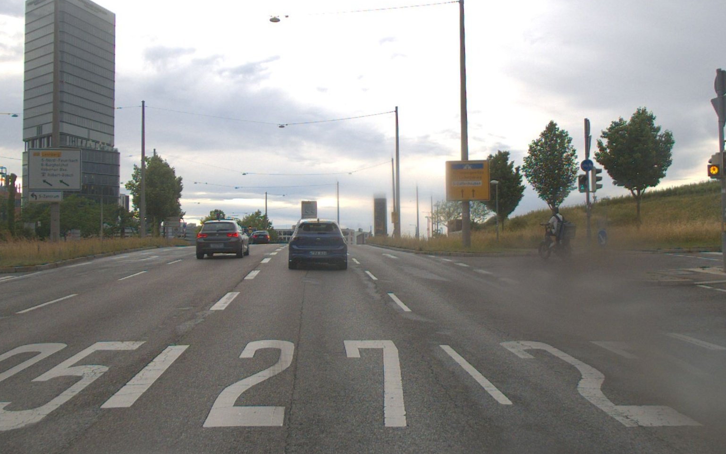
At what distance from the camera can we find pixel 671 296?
14597 millimetres

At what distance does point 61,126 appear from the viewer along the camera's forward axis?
34.3 meters

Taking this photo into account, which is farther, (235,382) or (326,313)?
(326,313)

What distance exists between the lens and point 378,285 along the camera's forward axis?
1722 centimetres

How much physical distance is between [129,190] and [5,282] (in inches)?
2251

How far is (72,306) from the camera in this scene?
13.5 m

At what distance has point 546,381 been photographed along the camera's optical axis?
726 centimetres

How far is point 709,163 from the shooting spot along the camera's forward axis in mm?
18833

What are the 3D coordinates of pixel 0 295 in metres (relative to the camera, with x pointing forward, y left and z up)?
(16.05, 7.74, -1.39)

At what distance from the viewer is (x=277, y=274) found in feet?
67.4

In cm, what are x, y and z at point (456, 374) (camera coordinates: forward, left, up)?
(746, -90, -136)

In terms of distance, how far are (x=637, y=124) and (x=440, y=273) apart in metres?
19.8

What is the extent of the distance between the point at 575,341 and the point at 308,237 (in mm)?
12558

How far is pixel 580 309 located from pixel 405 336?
176 inches

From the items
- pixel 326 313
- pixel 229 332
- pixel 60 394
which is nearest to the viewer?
pixel 60 394

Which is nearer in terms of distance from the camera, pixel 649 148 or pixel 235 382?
pixel 235 382

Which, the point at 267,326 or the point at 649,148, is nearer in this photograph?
the point at 267,326

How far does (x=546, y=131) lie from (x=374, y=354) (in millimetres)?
43767

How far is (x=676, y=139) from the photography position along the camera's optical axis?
36808 mm

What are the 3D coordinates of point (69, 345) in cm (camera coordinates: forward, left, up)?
(939, 365, -140)

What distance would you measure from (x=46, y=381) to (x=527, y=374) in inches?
183

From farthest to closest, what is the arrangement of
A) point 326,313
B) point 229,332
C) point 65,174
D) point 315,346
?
point 65,174 → point 326,313 → point 229,332 → point 315,346

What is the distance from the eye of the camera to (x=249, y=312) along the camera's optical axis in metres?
12.4
